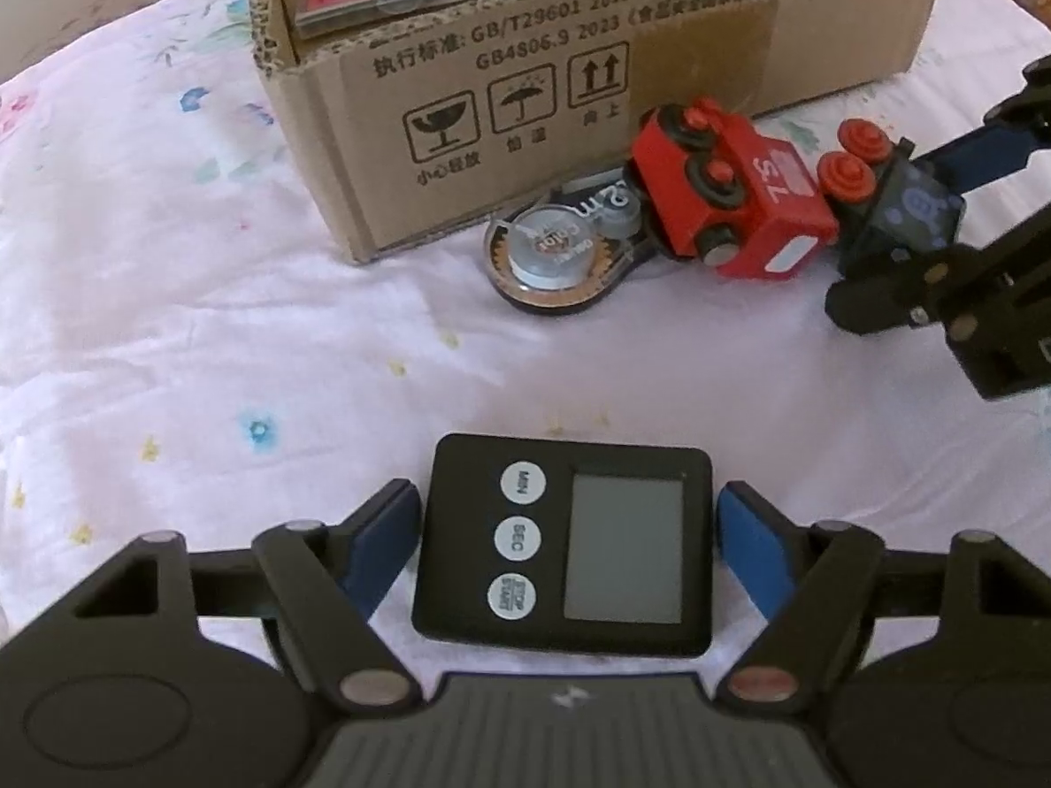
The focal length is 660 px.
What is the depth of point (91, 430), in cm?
16.3
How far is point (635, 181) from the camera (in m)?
0.19
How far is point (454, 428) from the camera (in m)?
0.17
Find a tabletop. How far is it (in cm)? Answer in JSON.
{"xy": [135, 318], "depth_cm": 18.5}
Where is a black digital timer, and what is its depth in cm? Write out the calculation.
Pixel: (560, 557)
Edges: (421, 537), (712, 556)
Size in the image = √((712 - 421)² + (556 - 537)²) = 292 px
Real size ≈ 6.4 cm
Distance = focal length × real size / size in the image = 660 × 6.4 / 292 = 14.5 cm
